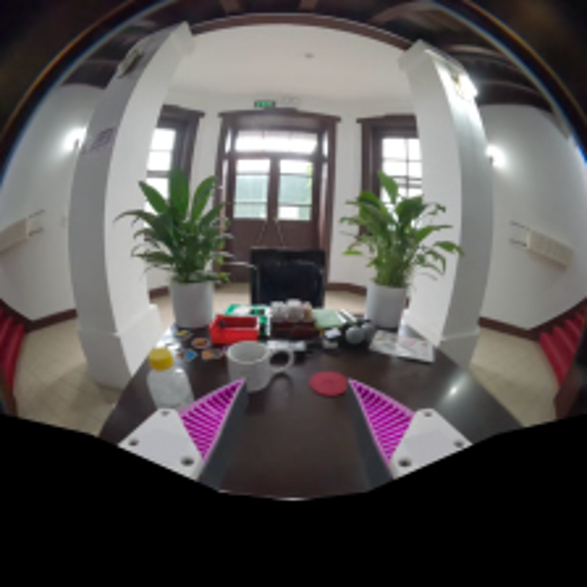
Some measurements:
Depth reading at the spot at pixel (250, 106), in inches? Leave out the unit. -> 107.7
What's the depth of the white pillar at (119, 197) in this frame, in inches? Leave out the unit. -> 38.6
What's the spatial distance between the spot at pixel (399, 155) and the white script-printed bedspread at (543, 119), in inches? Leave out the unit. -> not in the image
